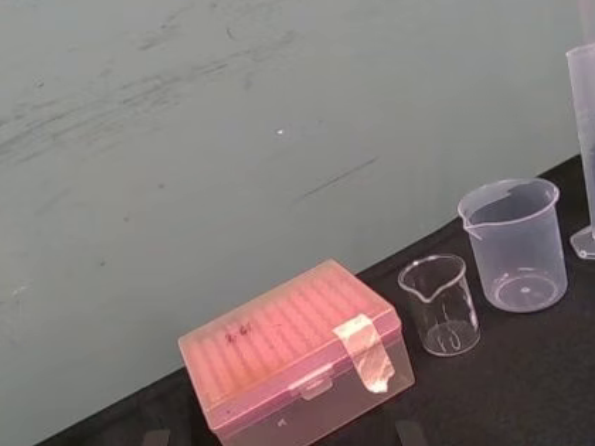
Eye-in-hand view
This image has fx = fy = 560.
Let me know the depth of the spot at pixel column 541, row 89. (in centimetres)
Answer:
around 78.4cm
Straight-line distance, the spot at pixel column 541, row 89 to the spot at pixel column 522, row 273 in centimetres?
Answer:
around 52.9cm
Checking: how far is the spot at pixel column 432, row 323 from my camera right now in centimetres?
Answer:
around 33.9cm
What's the camera's distance to the spot at pixel column 456, row 428 in centimetres?
Answer:
around 29.3cm
Now determine: the spot at pixel column 522, row 273 or the spot at pixel column 176, row 221, which is farther from the camera?
Answer:
the spot at pixel column 176, row 221
